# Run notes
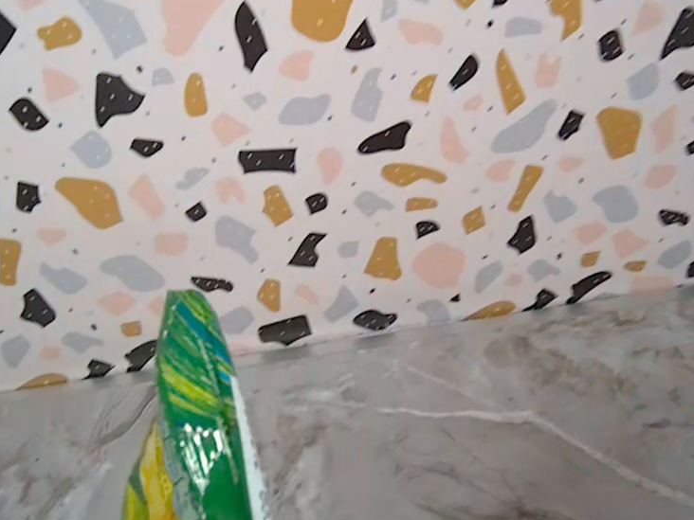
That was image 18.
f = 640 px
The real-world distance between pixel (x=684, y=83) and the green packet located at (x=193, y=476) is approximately 656 millimetres.
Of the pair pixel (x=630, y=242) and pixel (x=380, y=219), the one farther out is pixel (x=630, y=242).
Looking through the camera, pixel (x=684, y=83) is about 637 millimetres away.
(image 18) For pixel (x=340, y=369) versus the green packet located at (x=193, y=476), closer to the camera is the green packet located at (x=193, y=476).
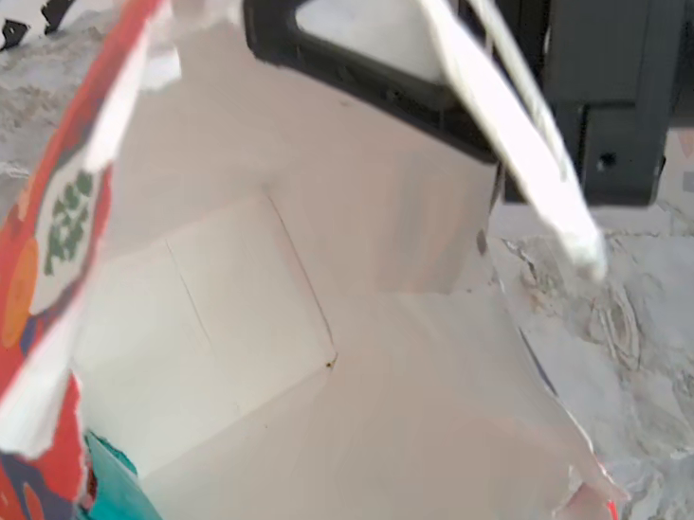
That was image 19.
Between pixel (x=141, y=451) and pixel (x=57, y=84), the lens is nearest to pixel (x=141, y=451).
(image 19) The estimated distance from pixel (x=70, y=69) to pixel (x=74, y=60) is 12 millimetres.
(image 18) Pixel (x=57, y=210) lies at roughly 542 millimetres from the camera.
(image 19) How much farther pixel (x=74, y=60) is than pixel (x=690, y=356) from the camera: 74 millimetres.
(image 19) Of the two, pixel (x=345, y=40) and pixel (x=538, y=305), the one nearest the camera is pixel (x=345, y=40).
